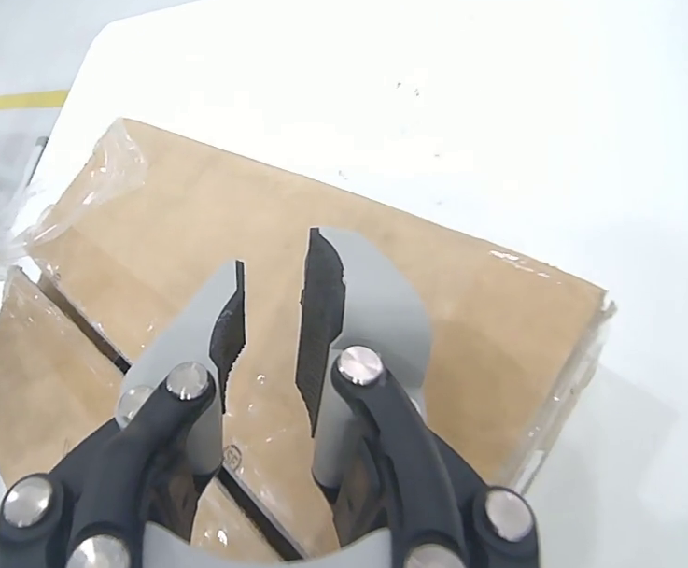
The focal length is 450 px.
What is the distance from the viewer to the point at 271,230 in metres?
0.183

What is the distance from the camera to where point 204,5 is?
564mm

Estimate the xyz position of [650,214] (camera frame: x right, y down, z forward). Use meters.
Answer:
(0.185, -0.043, 0.287)

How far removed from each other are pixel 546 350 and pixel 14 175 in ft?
8.343

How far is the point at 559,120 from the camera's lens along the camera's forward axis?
0.324 m

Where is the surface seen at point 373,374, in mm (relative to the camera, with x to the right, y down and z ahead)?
(5, 17, 89)

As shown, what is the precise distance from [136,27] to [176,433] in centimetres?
77.5

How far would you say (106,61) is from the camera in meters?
0.664

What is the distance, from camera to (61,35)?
7.086ft

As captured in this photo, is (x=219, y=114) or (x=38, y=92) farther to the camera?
(x=38, y=92)

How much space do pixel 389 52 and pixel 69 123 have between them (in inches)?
22.42

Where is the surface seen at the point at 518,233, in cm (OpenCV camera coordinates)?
(11.8, -3.6, 31.9)

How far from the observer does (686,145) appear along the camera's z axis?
285 millimetres

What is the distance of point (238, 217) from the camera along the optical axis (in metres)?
0.193

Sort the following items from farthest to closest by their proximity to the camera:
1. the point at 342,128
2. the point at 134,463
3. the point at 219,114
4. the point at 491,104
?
1. the point at 219,114
2. the point at 342,128
3. the point at 491,104
4. the point at 134,463

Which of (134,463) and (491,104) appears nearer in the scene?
(134,463)

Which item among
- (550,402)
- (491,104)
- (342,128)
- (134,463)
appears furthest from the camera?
(342,128)

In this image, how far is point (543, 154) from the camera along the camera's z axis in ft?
1.061

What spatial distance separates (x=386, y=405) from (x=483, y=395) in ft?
0.191

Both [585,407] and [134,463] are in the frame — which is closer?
[134,463]

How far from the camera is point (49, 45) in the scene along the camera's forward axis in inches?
86.01

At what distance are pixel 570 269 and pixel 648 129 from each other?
103 millimetres

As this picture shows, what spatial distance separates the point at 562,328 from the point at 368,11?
41.2 cm
